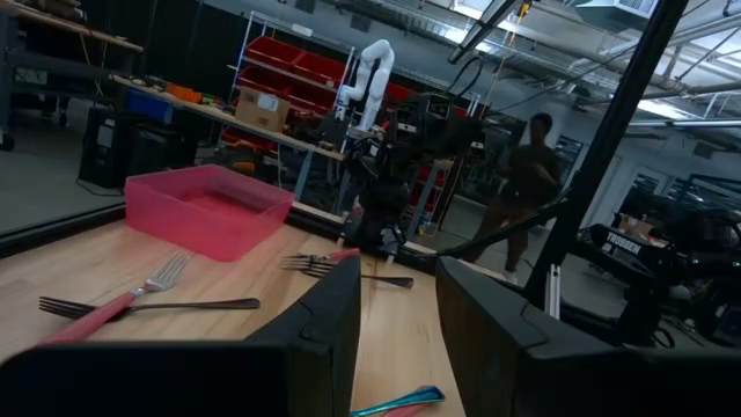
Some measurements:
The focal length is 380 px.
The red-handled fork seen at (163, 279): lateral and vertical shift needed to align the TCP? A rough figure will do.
260 mm to the left and 171 mm down

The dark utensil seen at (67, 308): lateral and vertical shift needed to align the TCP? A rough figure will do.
290 mm to the left and 143 mm down

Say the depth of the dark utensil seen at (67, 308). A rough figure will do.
about 339 mm

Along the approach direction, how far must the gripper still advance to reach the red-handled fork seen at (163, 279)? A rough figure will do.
about 291 mm

